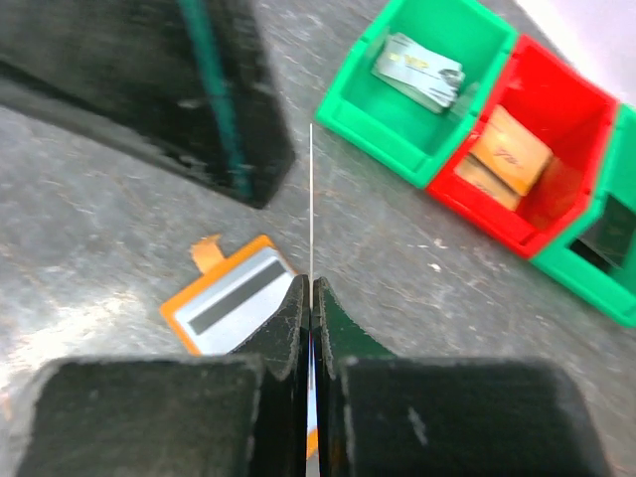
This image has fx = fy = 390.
[INFO] lens-to-point at x=528, y=21 distance: 509 mm.
[INFO] the point at x=584, y=277 to the point at x=370, y=135 dist: 238 mm.
[INFO] d(the point at x=528, y=21, the point at x=597, y=281): 362 mm.
[INFO] more distant of the point at x=178, y=415 / the point at x=370, y=135: The point at x=370, y=135.
[INFO] lens-to-point at x=584, y=277 distance: 357 mm.
[INFO] measured depth of the point at x=597, y=281: 356 mm.
